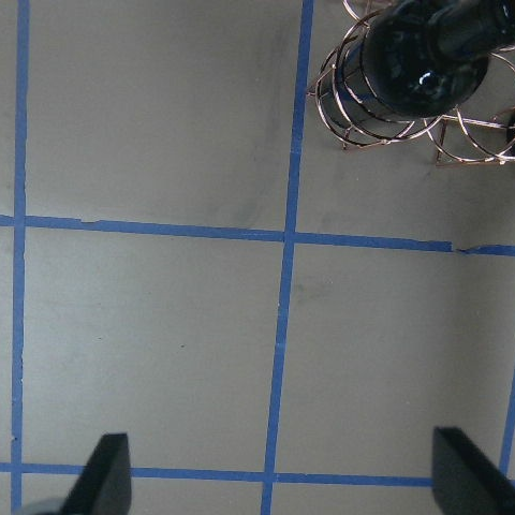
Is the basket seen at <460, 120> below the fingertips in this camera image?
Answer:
no
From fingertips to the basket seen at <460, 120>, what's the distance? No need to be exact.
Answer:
12 in
